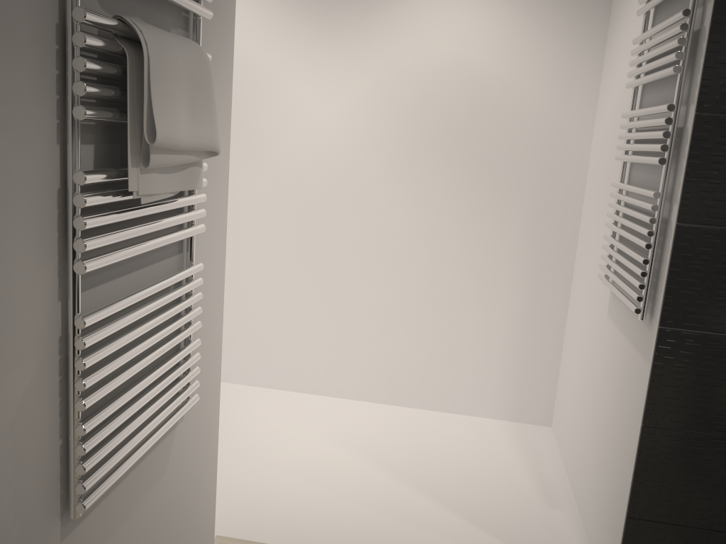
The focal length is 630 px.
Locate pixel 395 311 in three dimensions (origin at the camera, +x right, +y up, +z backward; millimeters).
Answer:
(154, -287, -3005)

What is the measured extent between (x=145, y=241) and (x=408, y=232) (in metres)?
1.87

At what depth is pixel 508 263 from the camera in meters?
2.89

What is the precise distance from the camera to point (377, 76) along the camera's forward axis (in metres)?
2.83

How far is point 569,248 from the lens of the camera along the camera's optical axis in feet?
9.30

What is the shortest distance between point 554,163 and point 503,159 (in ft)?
0.74

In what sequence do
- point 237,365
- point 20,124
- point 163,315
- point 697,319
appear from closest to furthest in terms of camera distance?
point 20,124 → point 163,315 → point 697,319 → point 237,365

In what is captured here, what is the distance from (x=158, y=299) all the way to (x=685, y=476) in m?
1.48

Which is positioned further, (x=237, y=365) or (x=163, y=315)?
(x=237, y=365)

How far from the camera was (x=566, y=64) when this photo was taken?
8.88 ft

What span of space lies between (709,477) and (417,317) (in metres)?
1.48

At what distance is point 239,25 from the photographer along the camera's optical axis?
2888mm

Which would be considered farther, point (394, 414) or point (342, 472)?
point (394, 414)

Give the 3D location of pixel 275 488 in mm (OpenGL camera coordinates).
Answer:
(-320, -867, -2296)

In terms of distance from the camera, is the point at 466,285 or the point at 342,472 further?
the point at 466,285

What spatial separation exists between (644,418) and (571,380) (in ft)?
3.15

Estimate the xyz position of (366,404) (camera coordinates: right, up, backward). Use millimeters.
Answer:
(19, -751, -3072)

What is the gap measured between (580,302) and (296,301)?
1310mm

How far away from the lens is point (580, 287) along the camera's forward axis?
2.68m

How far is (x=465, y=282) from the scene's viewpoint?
2.93 metres

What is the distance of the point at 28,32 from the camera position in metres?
0.85

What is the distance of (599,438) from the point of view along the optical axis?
7.00ft

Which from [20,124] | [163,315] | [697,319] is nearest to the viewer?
[20,124]
